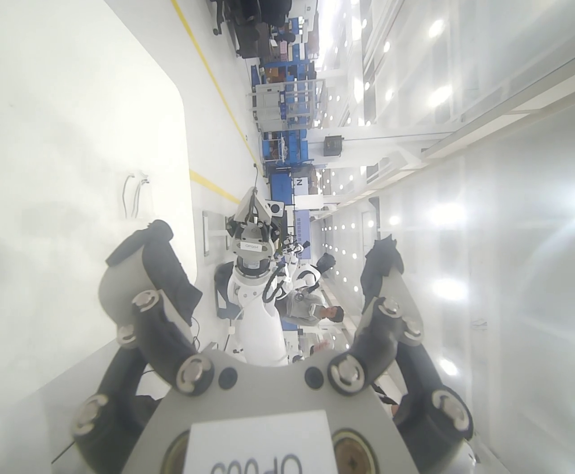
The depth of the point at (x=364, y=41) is 5536mm.
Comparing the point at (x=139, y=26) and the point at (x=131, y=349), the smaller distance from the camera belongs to the point at (x=131, y=349).
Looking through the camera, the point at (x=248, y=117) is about 4475mm away.
